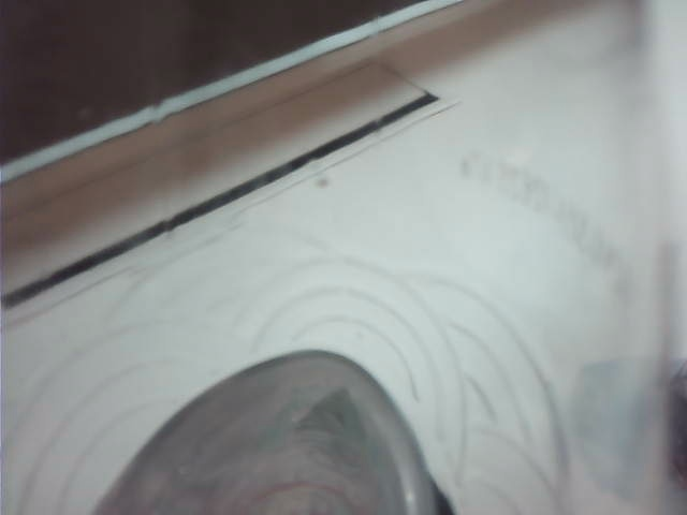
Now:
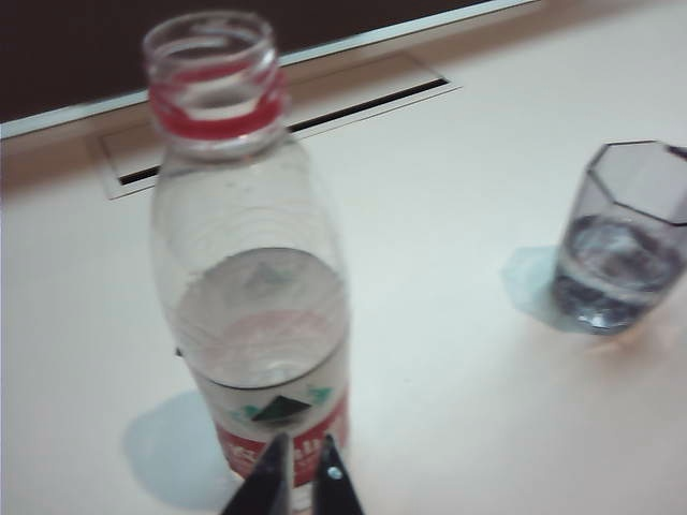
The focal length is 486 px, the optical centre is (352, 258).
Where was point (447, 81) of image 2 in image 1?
[436, 96]
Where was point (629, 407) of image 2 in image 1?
out of view
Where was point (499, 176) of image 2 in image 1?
[531, 241]
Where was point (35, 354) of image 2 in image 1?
out of view
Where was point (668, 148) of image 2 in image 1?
out of view
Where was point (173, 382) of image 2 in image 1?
out of view
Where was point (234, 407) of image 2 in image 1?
out of view
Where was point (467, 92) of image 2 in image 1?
[466, 110]
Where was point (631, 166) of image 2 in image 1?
out of view
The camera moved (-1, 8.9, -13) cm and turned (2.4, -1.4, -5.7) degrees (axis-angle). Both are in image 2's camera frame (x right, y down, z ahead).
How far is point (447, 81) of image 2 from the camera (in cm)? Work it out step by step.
Match in image 1: (436, 96)
Lens distortion: small
With the camera's turn undone = (436, 96) rotated by (-2.4, 1.4, 5.7) degrees = (462, 127)
Shift in y = 127 - 81 = 46 px
Pixels from centre = 127 - 258 = -131 px
Depth = (focal length * move down - pixels from centre * move ahead) / shift = (486 * 8.9 - (-131) * (-13)) / 46 = (4325.4 - 1703) / 46 = 2622.4 / 46 = 57.0 cm
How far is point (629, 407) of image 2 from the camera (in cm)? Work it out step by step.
Match in image 1: out of view, so can't triangulate
Depth by eye ≈ 28.8 cm
